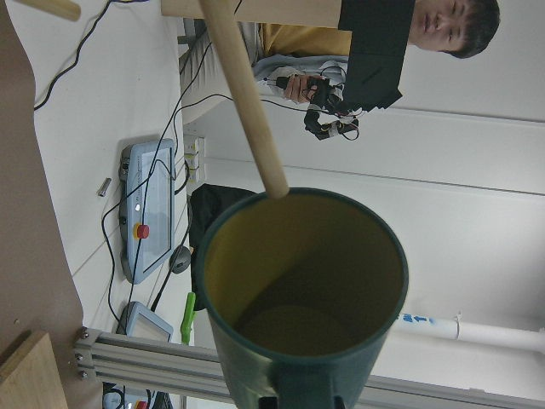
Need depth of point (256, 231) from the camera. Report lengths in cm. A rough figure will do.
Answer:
17
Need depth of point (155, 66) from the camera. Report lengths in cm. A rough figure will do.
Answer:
89
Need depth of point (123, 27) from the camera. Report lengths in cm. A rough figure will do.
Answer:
74
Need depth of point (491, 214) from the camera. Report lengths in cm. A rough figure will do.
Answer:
239
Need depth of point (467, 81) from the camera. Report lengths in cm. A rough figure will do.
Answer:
209
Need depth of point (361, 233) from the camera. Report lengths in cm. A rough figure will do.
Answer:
16
